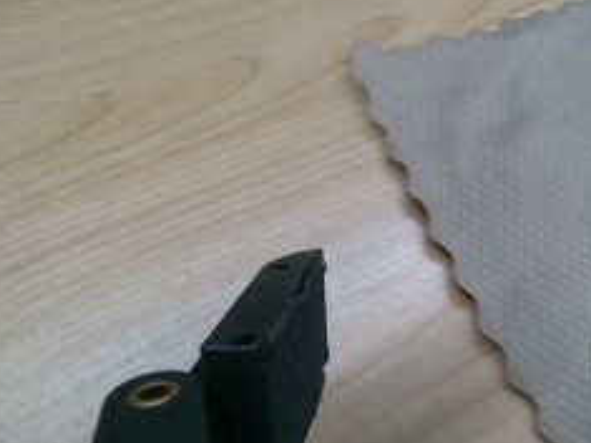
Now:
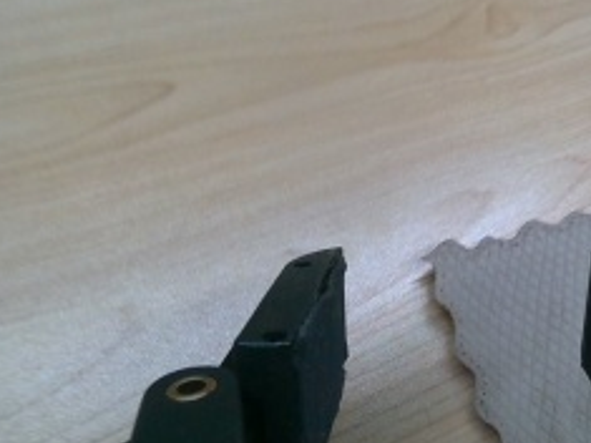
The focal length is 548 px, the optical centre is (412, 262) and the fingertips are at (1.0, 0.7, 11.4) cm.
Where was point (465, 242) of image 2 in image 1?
[380, 46]
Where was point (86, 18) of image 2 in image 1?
out of view
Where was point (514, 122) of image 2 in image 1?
out of view
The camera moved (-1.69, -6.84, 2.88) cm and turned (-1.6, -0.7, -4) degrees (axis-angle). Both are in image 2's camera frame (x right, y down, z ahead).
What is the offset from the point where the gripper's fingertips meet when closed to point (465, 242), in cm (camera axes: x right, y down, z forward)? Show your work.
Same point in image 1: (380, 46)
Lens distortion: small
Corrected for the turn = (380, 46) rotated by (1.6, 0.7, 4) degrees = (402, 27)
Parallax in y = 27 − 242 = -215 px
Pixels from centre = 27 − 262 = -235 px
Depth = (focal length × move down − pixels from centre × move ahead) ÷ parallax = (548 × (-6.84) − (-235) × 2.88) ÷ (-215) = (-3748.32 − (-676.8)) ÷ (-215) = -3071.52 ÷ (-215) = 14.3 cm
Right of the camera = (x − centre x) × depth ÷ focal length = (465 − 412) × 14.3 ÷ 548 = 1.4 cm
Down from the camera = (y − centre y) × depth ÷ focal length = (242 − 262) × 14.3 ÷ 548 = -0.5 cm
From the fingertips = (right, down, depth) − fingertips = (1.4, -0.5, 14.3) − (1.0, 0.7, 11.4) = (0.4, -1.2, 2.9) cm
Between the fingers? no
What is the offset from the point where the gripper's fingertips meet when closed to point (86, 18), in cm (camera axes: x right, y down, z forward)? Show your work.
Same point in image 1: out of view, so can't triangulate
Depth ≈ 15.6 cm
Right of the camera = (x − centre x) × depth ÷ focal length = (86 − 412) × 15.6 ÷ 548 = -9.3 cm
Down from the camera = (y − centre y) × depth ÷ focal length = (18 − 262) × 15.6 ÷ 548 = -6.9 cm
From the fingertips = (right, down, depth) − fingertips = (-9.3, -6.9, 15.6) − (1.0, 0.7, 11.4) = (-10.3, -7.6, 4.2) cm
Between the fingers? no
